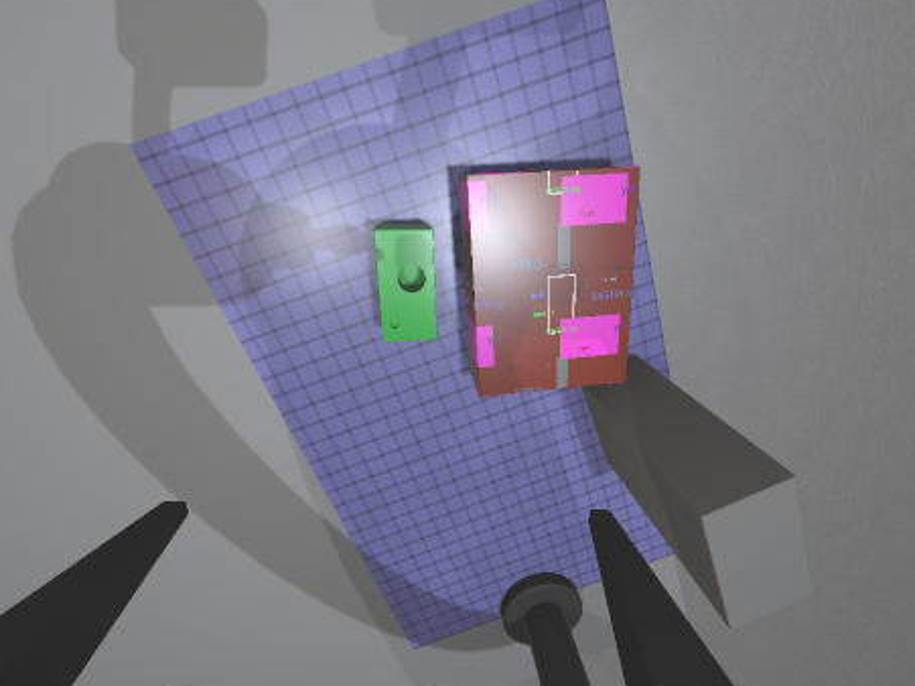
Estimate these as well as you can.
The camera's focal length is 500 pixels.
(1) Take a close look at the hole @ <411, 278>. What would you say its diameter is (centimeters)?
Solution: 2.0 cm.
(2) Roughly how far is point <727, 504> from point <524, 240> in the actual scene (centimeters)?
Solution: 21.5 cm.
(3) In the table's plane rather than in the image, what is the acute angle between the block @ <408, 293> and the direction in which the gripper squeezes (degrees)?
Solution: 88 degrees.
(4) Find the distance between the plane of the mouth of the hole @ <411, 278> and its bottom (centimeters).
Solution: 2.4 cm.
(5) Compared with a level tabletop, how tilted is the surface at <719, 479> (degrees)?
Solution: 90 degrees.
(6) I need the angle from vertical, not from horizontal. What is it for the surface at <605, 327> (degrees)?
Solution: 90 degrees.
